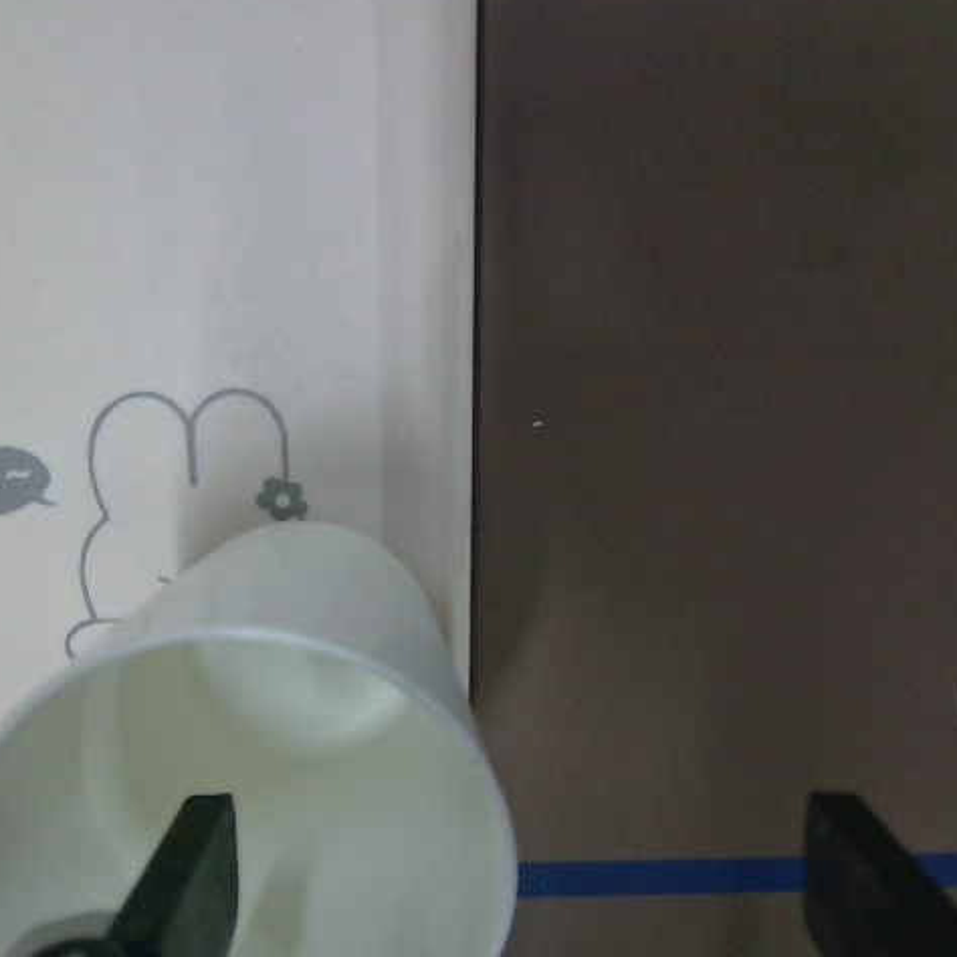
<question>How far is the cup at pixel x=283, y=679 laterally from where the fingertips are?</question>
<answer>Left: 5.3 cm</answer>
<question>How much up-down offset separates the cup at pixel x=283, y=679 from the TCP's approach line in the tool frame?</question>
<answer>Up: 0.5 cm</answer>
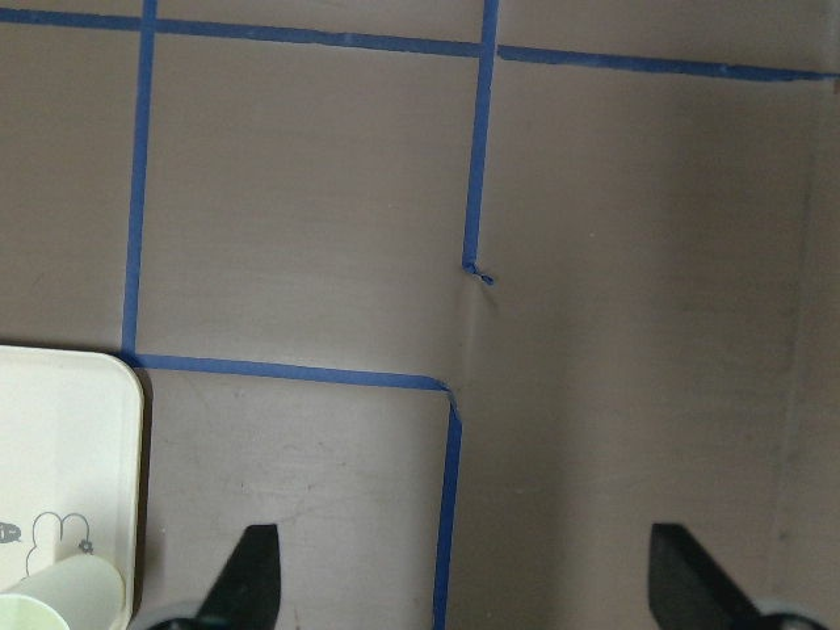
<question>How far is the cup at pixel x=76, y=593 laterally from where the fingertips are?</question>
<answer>Left: 23.9 cm</answer>
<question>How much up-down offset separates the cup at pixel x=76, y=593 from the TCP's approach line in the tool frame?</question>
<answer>Down: 14.8 cm</answer>
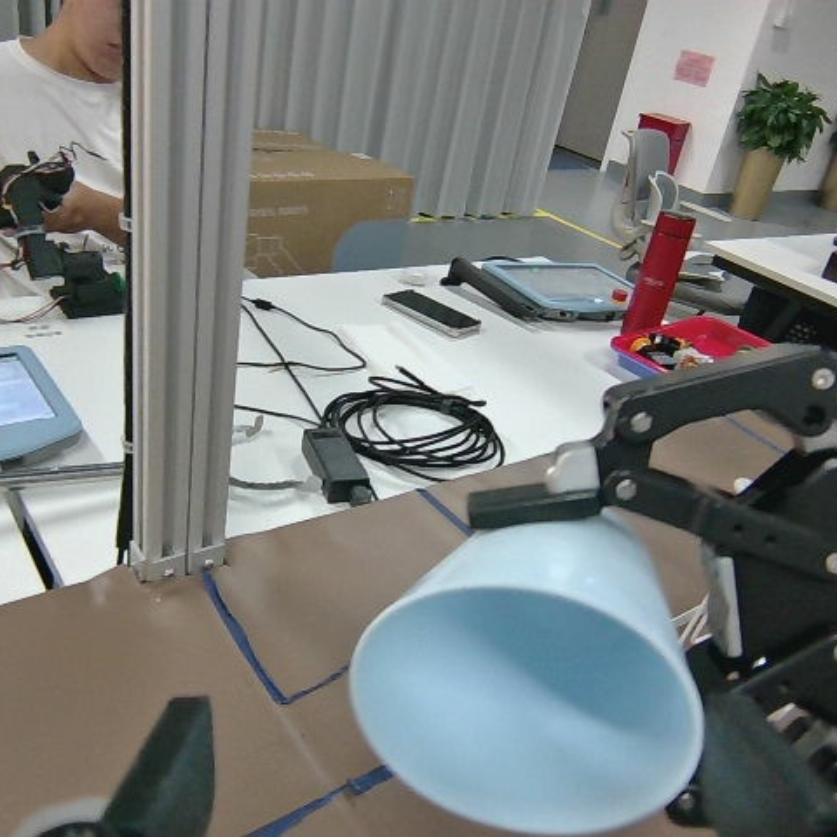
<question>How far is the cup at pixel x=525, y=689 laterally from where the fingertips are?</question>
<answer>Right: 2.2 cm</answer>
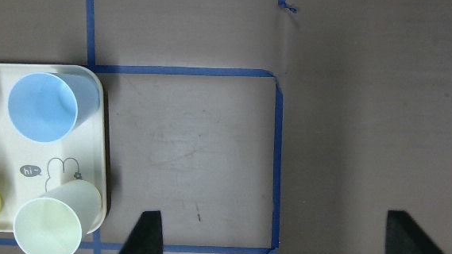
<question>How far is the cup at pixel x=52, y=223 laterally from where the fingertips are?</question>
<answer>Left: 26.6 cm</answer>
